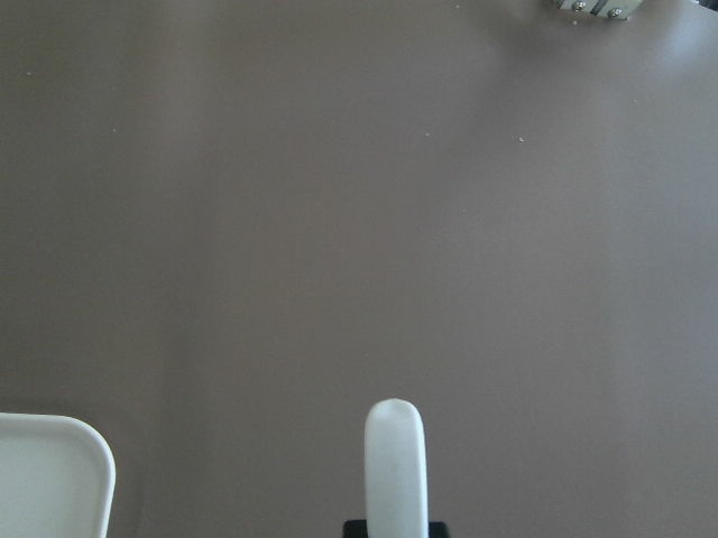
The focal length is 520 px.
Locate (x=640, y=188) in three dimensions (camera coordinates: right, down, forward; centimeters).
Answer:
(21.3, -6.3, 39.6)

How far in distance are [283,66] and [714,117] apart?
353 millimetres

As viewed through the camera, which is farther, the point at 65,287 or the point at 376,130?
the point at 376,130

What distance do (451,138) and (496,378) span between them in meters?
0.173

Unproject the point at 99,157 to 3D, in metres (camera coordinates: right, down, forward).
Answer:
(-0.167, -0.073, 0.334)

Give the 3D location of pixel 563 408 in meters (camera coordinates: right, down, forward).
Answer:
(0.132, 0.088, 0.338)

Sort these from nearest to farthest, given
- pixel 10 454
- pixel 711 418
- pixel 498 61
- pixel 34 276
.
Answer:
pixel 10 454
pixel 34 276
pixel 711 418
pixel 498 61

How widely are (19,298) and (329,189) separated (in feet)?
0.648

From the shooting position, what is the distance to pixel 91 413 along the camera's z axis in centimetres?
29.1

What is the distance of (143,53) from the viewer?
35.9cm

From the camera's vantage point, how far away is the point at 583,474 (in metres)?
0.328

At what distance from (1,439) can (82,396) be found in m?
0.044

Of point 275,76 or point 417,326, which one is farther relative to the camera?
point 275,76

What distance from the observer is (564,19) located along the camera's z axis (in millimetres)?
431

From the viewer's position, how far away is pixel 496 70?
0.405 metres

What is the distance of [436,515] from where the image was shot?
0.307 m

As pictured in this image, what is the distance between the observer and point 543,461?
1.069ft

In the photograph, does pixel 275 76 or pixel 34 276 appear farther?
pixel 275 76

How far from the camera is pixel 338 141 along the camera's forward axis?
36.5 cm

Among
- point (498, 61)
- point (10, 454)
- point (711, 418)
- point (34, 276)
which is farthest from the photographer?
point (498, 61)

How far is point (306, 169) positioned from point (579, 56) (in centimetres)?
24.8

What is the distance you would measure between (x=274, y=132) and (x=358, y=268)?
0.365 ft

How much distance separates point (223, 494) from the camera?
291 mm
